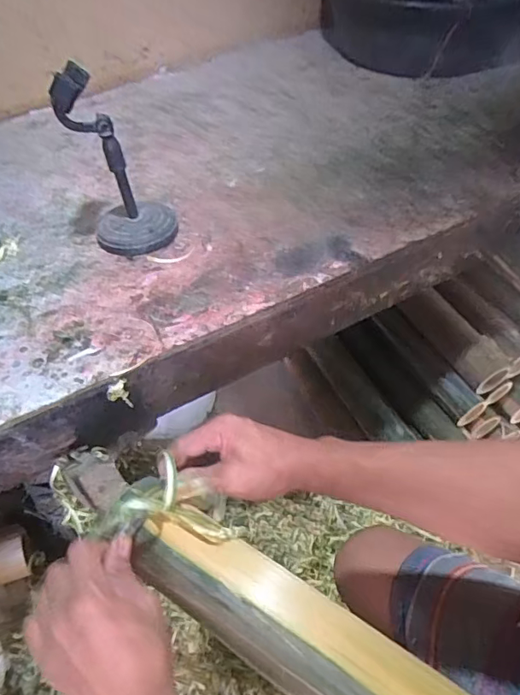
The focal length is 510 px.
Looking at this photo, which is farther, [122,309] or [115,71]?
[115,71]

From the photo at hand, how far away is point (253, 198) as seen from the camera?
2.492ft

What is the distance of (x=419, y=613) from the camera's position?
506mm

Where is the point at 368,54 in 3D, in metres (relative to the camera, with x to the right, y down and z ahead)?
(0.211, -0.574, 1.065)

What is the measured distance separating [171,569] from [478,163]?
73.7cm

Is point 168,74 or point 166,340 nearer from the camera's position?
point 166,340

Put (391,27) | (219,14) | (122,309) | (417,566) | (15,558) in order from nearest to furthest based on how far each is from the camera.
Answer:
(417,566) < (122,309) < (15,558) < (391,27) < (219,14)

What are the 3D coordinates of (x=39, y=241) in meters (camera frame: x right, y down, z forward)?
(-0.301, -0.143, 0.690)

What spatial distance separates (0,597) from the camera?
727 millimetres

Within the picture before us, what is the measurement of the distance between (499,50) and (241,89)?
1.771ft

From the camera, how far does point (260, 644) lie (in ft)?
1.153

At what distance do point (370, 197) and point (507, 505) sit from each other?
1.717 feet

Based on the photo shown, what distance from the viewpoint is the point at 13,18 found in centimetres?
86.6

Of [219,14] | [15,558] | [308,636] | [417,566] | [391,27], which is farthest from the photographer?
[219,14]

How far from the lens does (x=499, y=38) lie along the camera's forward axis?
108.7 centimetres

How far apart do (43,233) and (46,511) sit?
1.261 feet

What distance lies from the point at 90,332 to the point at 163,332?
0.082m

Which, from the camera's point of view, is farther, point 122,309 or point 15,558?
point 15,558

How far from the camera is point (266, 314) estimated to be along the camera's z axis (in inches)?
23.69

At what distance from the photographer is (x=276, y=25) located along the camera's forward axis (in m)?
1.182

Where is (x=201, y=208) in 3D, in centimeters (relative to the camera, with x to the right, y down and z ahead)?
(-8.4, -19.7, 74.3)

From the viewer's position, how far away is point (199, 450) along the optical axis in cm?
44.1

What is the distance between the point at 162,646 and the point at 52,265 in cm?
49.4
